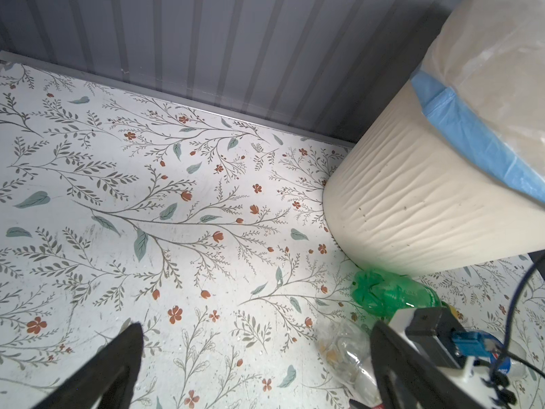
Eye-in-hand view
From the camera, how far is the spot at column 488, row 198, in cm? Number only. 22.4
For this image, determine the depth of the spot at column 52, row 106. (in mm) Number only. 310
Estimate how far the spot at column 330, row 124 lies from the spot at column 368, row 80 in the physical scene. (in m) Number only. 0.111
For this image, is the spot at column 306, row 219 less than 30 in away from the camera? yes
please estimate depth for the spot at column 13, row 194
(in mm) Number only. 245
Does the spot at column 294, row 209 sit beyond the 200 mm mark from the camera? yes
